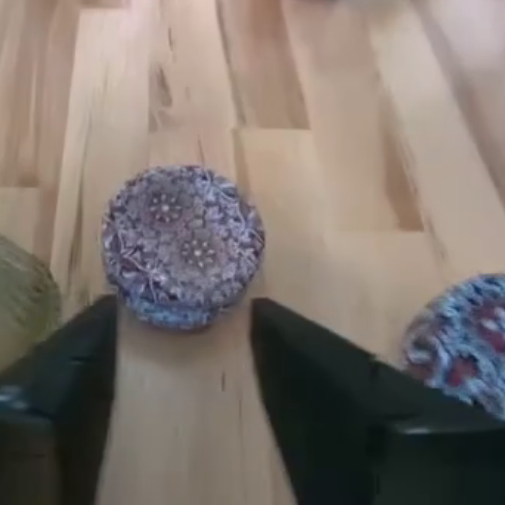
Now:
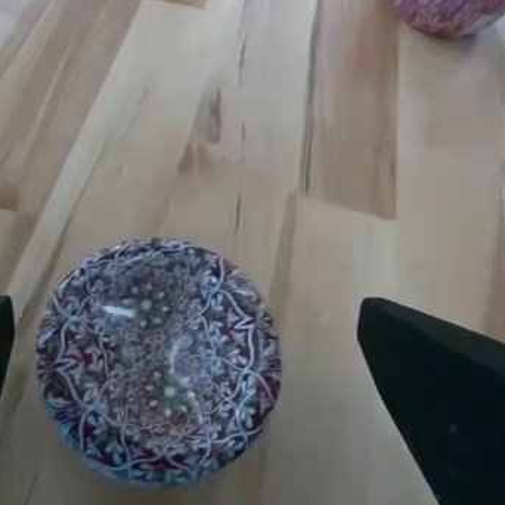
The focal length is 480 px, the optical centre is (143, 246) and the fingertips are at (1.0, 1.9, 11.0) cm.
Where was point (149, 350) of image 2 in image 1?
[177, 233]
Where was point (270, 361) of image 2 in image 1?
[255, 220]
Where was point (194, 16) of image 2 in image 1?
[124, 15]
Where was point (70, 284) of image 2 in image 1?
[112, 206]
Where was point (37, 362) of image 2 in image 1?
[108, 258]
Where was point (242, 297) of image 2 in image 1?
[226, 188]
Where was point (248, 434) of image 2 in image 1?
[254, 264]
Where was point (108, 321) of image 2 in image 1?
[144, 222]
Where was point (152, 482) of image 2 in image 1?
[205, 302]
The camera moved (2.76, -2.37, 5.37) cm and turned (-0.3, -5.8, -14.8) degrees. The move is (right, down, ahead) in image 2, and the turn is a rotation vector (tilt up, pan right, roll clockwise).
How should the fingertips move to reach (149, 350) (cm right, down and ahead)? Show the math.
In image 1: (177, 233)
Lens distortion: small
Corrected for the turn = (177, 233) rotated by (0.3, 5.8, 14.8) degrees = (228, 246)
Shift in y = 246 - 350 = -104 px
Pixels from centre = 246 - 246 = 0 px
Depth = (focal length · move down - pixels from centre · move ahead) / shift = (480 · (-2.37) - 0 · 5.37) / (-104) = (-1137.6 - 0) / (-104) = -1137.6 / (-104) = 10.9 cm
Right of the camera = (x - centre x) · depth / focal length = (149 - 143) · 10.9 / 480 = 0.1 cm
Down from the camera = (y - centre y) · depth / focal length = (350 - 246) · 10.9 / 480 = 2.4 cm
From the fingertips = (right, down, depth) - fingertips = (0.1, 2.4, 10.9) - (1.0, 1.9, 11.0) = (-0.9, 0.5, -0.1) cm
Between the fingers? yes
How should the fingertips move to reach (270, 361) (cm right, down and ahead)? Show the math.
In image 1: (255, 220)
Lens distortion: small
Corrected for the turn = (255, 220) rotated by (0.3, 5.8, 14.8) degrees = (311, 253)
Shift in y = 253 - 361 = -108 px
Pixels from centre = 253 - 246 = 7 px
Depth = (focal length · move down - pixels from centre · move ahead) / shift = (480 · (-2.37) - 7 · 5.37) / (-108) = (-1137.6 - 37.59) / (-108) = -1175.19 / (-108) = 10.9 cm
Right of the camera = (x - centre x) · depth / focal length = (270 - 143) · 10.9 / 480 = 2.9 cm
Down from the camera = (y - centre y) · depth / focal length = (361 - 246) · 10.9 / 480 = 2.6 cm
From the fingertips = (right, down, depth) - fingertips = (2.9, 2.6, 10.9) - (1.0, 1.9, 11.0) = (1.9, 0.7, -0.1) cm
Between the fingers? yes
